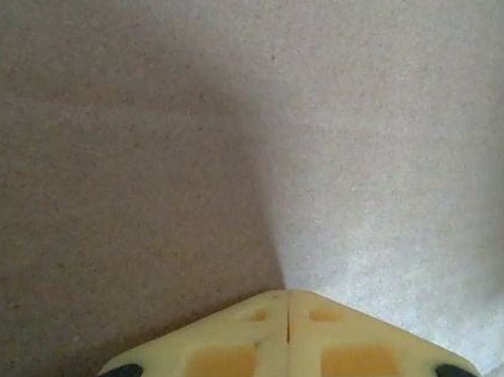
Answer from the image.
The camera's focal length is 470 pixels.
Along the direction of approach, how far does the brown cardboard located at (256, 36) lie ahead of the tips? Estimated 1.2 cm.
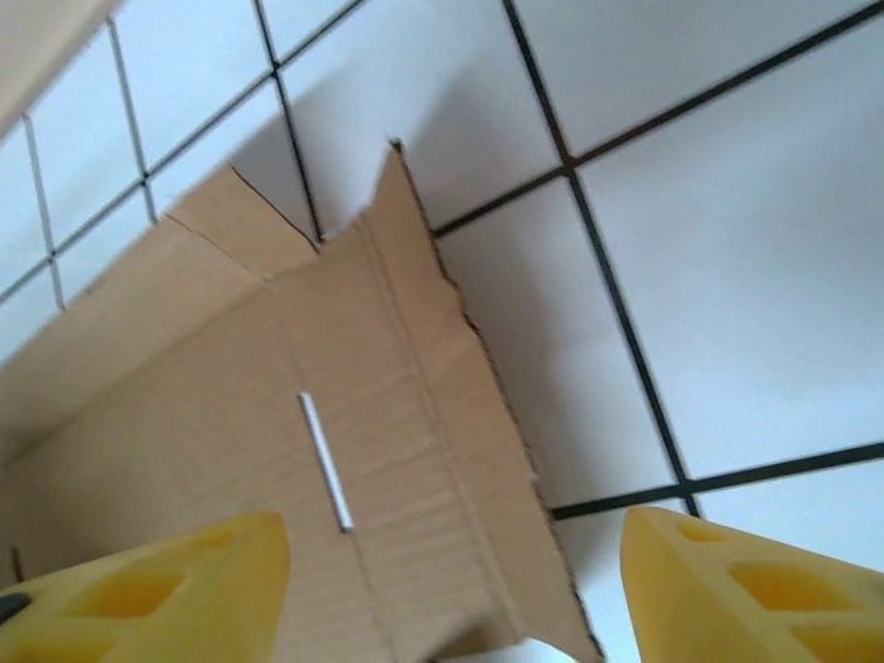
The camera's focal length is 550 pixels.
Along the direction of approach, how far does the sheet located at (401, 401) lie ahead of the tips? Estimated 9.9 cm.
